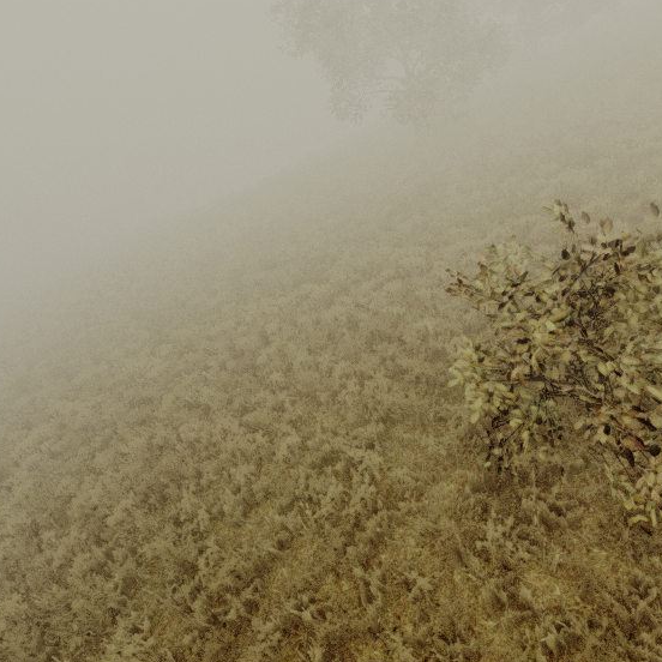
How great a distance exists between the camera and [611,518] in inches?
156

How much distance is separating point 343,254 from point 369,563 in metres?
9.73

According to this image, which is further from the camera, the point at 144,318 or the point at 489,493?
the point at 144,318

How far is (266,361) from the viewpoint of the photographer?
8926mm

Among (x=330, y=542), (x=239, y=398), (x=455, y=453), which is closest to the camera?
(x=330, y=542)

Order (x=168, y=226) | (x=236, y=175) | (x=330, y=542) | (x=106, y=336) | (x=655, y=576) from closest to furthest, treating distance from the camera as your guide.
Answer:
(x=655, y=576), (x=330, y=542), (x=106, y=336), (x=168, y=226), (x=236, y=175)

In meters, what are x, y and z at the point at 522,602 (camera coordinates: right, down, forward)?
(1.86, 2.66, 3.89)

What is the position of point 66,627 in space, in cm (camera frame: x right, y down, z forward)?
(-353, 395, 494)

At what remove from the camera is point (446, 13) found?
58.7 ft

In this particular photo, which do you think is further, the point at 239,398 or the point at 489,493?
the point at 239,398

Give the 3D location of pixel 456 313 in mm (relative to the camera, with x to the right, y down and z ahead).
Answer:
(2462, -350, 7769)

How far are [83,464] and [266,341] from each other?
5.16 meters

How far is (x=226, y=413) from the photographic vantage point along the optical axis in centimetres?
799

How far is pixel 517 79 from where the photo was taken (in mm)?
27413

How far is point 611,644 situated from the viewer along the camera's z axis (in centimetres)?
314

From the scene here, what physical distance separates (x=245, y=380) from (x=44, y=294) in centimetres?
3382

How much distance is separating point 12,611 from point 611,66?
28.3m

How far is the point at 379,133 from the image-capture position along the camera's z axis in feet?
103

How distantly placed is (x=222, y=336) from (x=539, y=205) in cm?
936

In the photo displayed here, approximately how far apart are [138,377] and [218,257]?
908cm

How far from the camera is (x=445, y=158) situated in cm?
1738

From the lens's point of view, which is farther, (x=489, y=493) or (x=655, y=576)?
(x=489, y=493)
